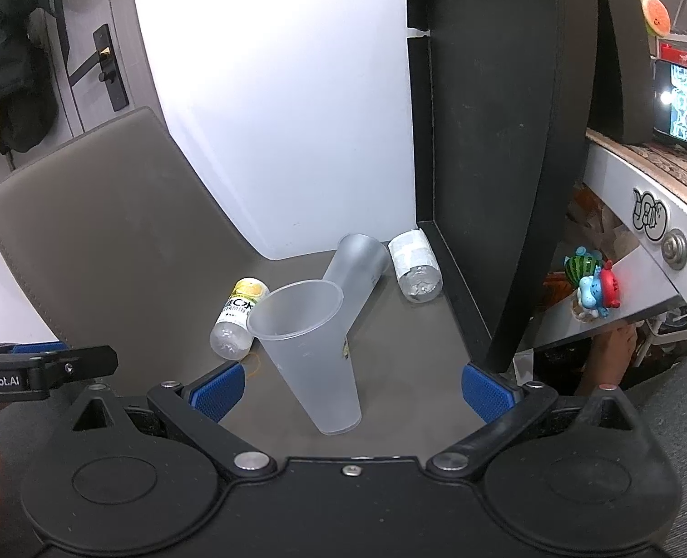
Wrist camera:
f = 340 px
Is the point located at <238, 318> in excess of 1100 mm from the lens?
No
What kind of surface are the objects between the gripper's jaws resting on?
A smooth grey-brown surface
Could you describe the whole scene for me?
Two translucent cups, one upright and one lying down, sit with two small bottles on a grey-brown surface in front of a black gripper. A white panel and a tall black panel stand behind and beside them. A door handle is visible at the upper left, and colourful little ornaments and a lit screen are on the right.
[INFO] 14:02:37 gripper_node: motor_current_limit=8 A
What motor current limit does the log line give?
The log line gives a motor current limit of 8 A.
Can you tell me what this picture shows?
A black gripper with blue pads faces two frosted plastic cups and two small clear bottles on a grey-brown surface.
